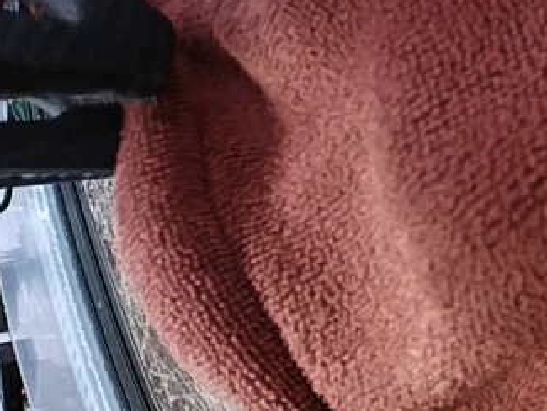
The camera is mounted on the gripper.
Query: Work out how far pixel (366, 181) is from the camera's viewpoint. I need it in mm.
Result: 71 mm
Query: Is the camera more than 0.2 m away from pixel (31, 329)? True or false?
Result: True
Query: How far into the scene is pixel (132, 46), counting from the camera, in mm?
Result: 81 mm
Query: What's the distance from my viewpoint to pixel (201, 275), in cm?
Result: 8.6 cm
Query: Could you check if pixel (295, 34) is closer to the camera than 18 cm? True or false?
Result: True
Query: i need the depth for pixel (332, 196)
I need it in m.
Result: 0.077 m
